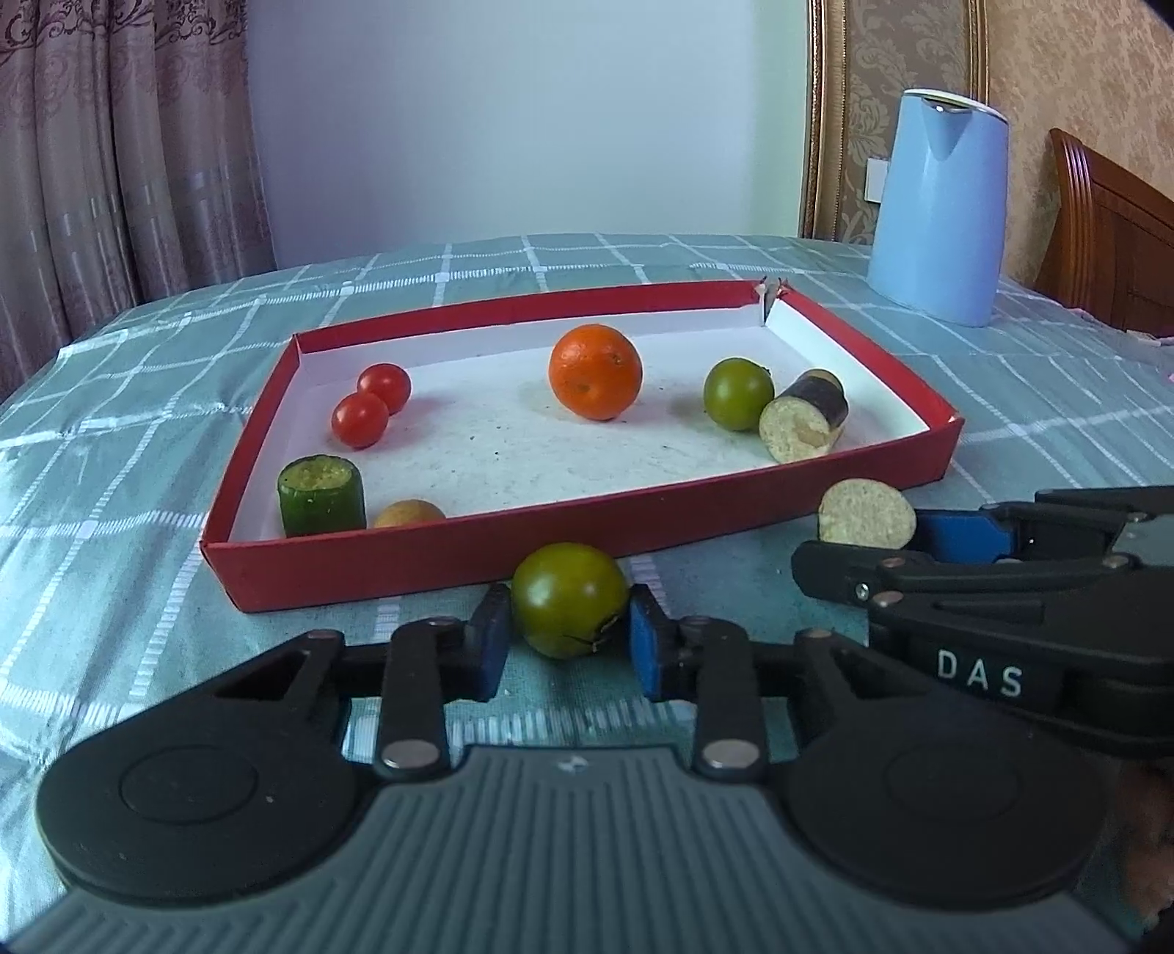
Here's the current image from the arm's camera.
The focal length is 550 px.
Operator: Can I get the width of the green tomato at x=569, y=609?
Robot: Around 3.1 centimeters, I'd say.
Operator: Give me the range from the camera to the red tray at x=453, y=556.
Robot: 16.6 centimeters from the camera.
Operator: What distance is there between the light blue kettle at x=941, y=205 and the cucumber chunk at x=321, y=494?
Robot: About 54.9 centimeters.
